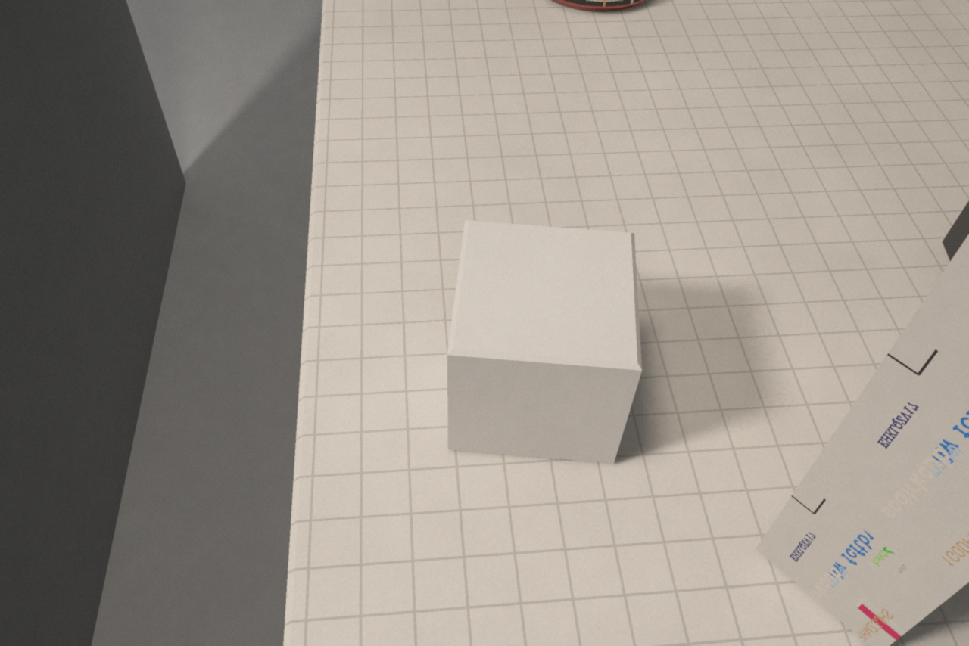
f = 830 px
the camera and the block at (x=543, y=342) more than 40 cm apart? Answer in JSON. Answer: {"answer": false}
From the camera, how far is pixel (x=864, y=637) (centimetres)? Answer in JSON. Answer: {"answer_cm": 19.7}
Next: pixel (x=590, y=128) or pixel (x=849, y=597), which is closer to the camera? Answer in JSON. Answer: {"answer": "pixel (x=849, y=597)"}
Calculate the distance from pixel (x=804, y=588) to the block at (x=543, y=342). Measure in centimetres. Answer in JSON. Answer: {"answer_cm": 9.1}
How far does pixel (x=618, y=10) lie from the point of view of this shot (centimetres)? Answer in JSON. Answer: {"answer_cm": 37.7}
